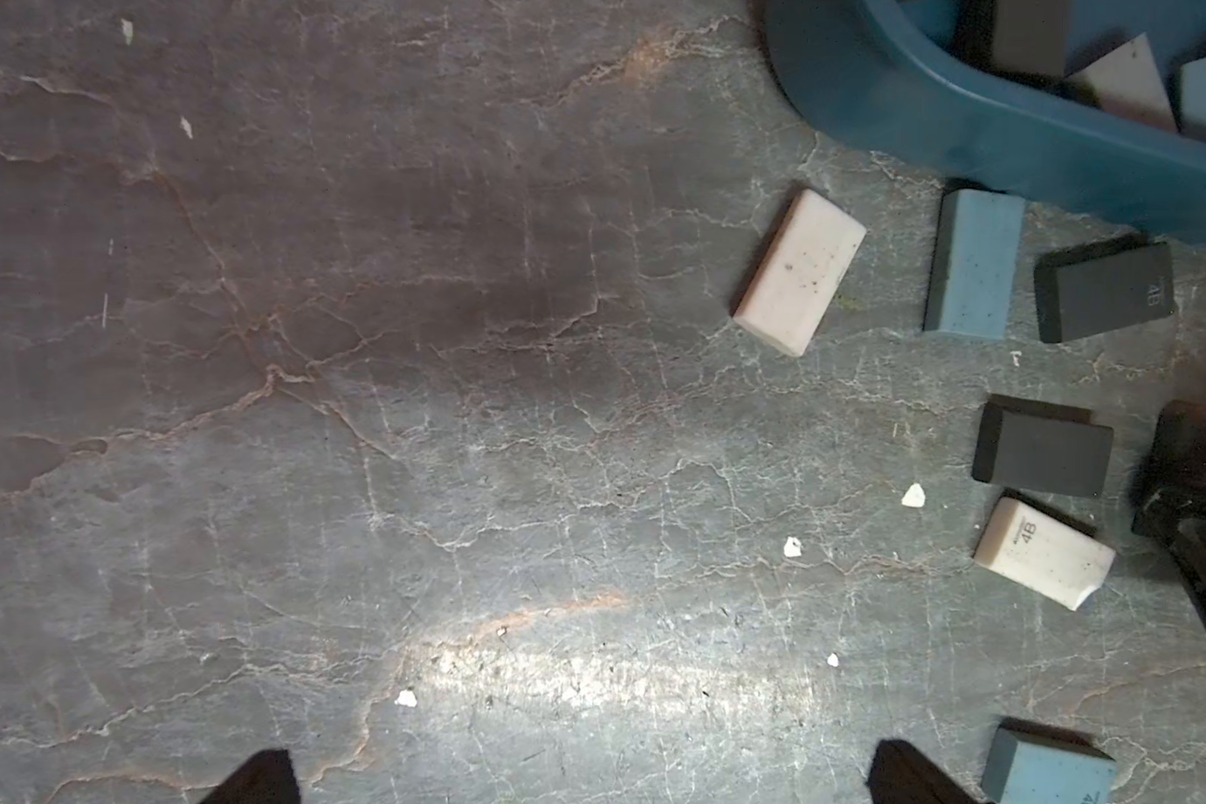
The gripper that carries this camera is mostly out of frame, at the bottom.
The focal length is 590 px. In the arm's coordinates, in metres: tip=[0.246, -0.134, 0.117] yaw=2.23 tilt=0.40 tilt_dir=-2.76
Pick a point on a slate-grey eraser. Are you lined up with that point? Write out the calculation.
Slate-grey eraser: at (1039, 454)
Where the gripper would land: (546, 571)
Error right in the image ≈ 0.174 m
Error up in the image ≈ 0.036 m
Image right, in the arm's axes = (cos(yaw), sin(yaw)) = (cos(2.23), sin(2.23)) = (-0.612, 0.790)
Image up, in the arm's axes = (-sin(yaw), cos(yaw)) = (-0.790, -0.612)
Move = error right × image right + error up × image up = 0.174 × (-0.612, 0.790) + 0.036 × (-0.790, -0.612) = (-0.135, 0.115) m
New position = tip + move = (0.246, -0.134) + (-0.135, 0.115) = (0.111, -0.019) m
Length of the move = √((-0.135)² + 0.115²) = 0.177 m
Lined up (within 0.02 m)? 0.177 ≥ 0.02, so no
